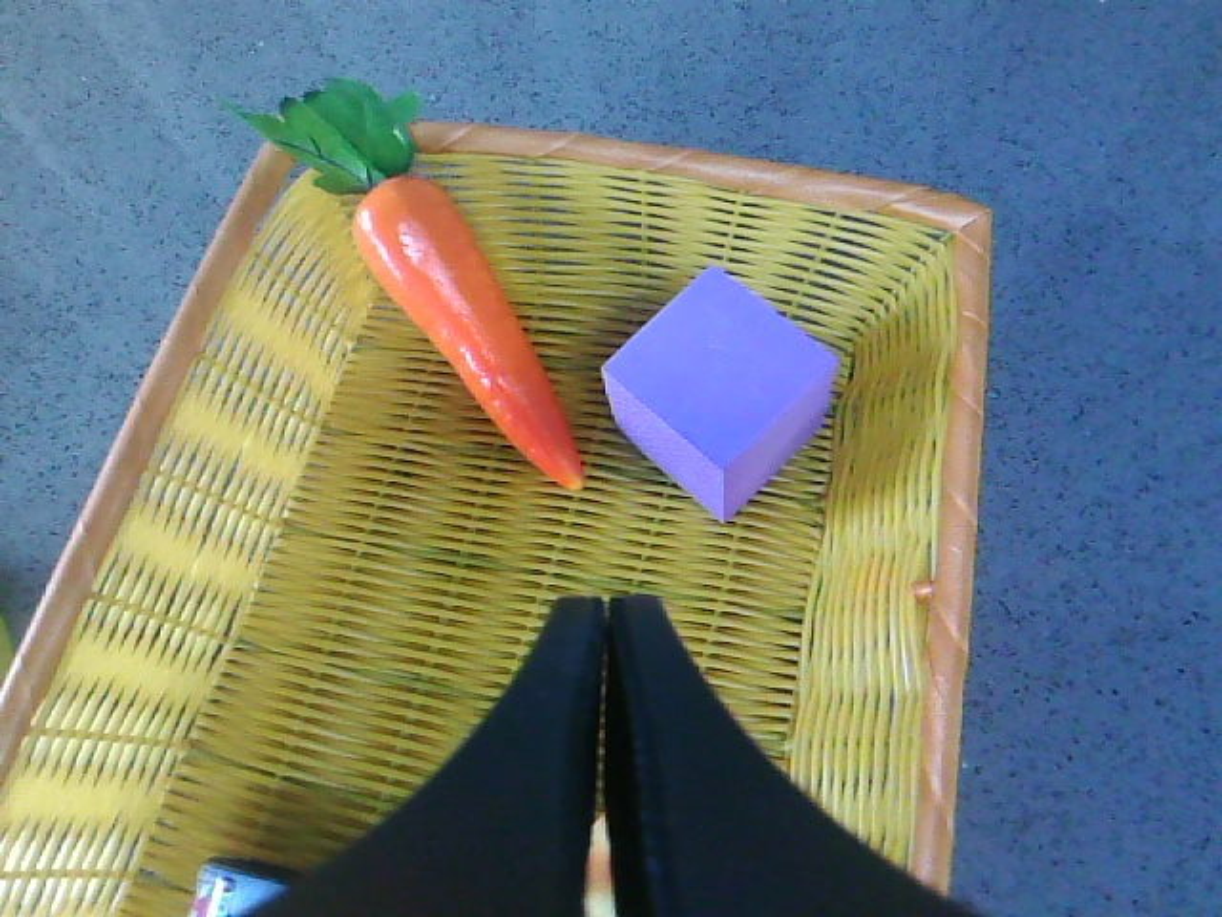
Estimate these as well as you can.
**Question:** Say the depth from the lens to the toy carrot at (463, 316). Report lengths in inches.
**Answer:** 14.4 in.

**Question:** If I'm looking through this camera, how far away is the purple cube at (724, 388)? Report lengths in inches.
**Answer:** 12.9 in.

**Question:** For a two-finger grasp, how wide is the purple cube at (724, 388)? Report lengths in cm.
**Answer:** 7.7 cm.

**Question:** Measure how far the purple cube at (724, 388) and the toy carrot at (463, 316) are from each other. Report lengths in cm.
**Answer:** 10.9 cm.

